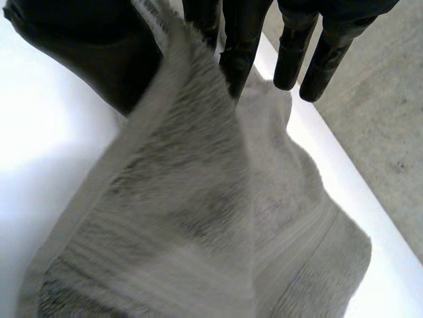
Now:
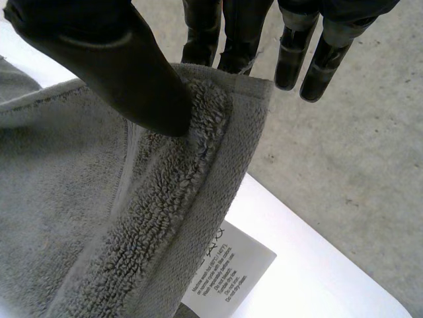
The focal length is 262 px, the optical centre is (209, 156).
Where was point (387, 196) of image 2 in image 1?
out of view
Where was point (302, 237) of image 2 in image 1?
[411, 272]
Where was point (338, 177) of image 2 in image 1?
out of view
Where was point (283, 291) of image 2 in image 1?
out of view
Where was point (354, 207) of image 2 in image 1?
out of view
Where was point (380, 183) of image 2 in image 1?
out of view
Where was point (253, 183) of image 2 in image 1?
[364, 188]
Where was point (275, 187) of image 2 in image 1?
[390, 202]
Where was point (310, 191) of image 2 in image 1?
out of view
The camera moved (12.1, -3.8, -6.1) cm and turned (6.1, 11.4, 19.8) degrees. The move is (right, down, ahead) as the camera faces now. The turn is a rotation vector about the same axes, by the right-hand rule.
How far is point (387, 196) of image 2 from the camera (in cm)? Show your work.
Match in image 1: out of view, so can't triangulate
Depth ≈ 54.7 cm
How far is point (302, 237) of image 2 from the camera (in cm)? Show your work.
Match in image 1: (411, 272)
Lens distortion: small
Corrected for the turn = (411, 272) rotated by (-6.1, -11.4, -19.8) degrees = (372, 227)
Shift in x = 372 − 302 = 70 px
Pixels from centre = 372 − 209 = 163 px
Depth = (focal length × move right − pixels from centre × move ahead) ÷ shift = (262 × 12.1 − 163 × (-6.1)) ÷ 70 = (3170.2 − (-994.3)) ÷ 70 = 4164.5 ÷ 70 = 59.5 cm
